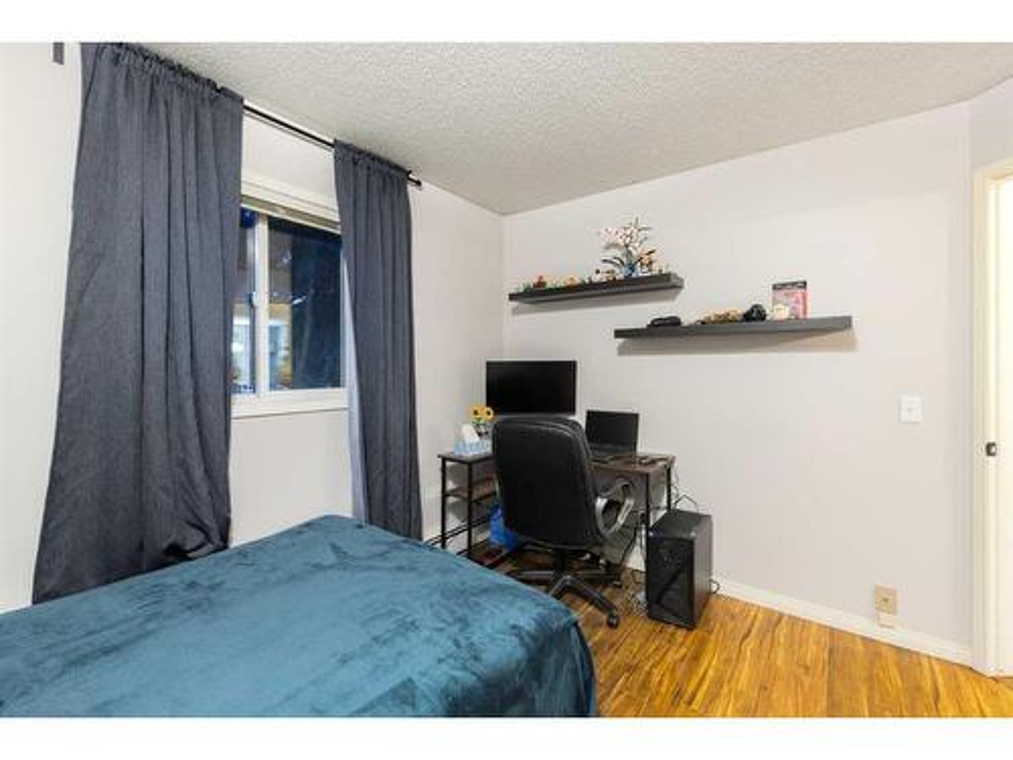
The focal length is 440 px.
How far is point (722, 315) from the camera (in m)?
2.410
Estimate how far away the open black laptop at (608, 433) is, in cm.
284.6
